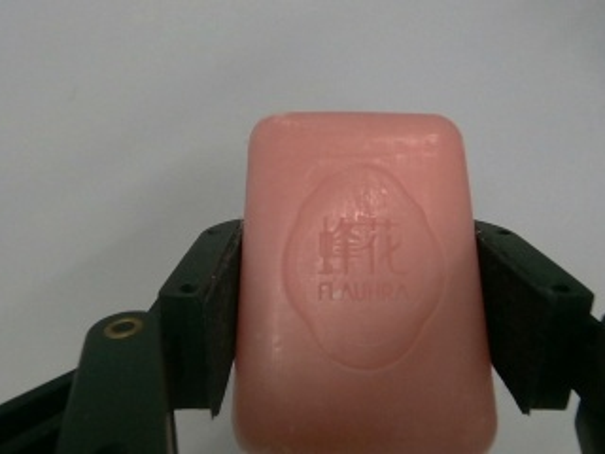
straight-line distance the spot at (507, 21) to the pink soap bar seen at (363, 284):
20.7 centimetres
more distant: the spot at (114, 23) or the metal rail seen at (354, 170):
Not in view
